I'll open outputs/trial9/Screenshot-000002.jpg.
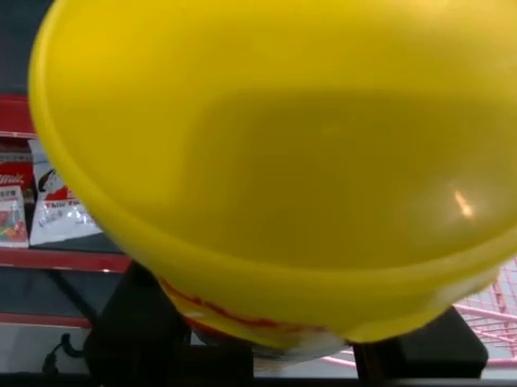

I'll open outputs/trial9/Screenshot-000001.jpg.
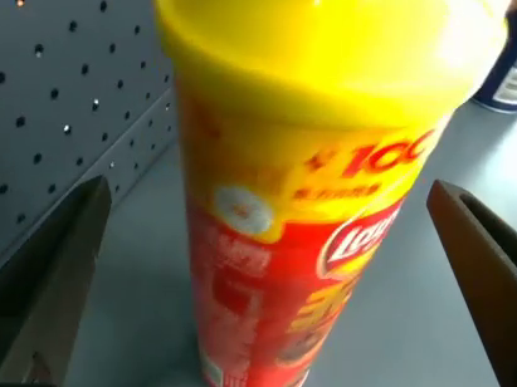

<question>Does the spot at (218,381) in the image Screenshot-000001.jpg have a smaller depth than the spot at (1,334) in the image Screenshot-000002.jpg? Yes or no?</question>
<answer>Yes.</answer>
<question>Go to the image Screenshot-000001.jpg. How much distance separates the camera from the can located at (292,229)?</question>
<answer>10.6 cm.</answer>
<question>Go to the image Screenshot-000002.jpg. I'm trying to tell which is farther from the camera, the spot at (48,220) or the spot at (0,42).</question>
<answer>The spot at (48,220).</answer>
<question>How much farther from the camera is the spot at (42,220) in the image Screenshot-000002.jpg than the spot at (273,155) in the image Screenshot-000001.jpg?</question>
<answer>56.2 cm.</answer>
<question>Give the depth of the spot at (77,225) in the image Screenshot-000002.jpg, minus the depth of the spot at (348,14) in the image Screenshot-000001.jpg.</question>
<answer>57.9 cm.</answer>
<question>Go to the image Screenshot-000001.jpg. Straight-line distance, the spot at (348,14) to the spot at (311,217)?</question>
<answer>4.6 cm.</answer>
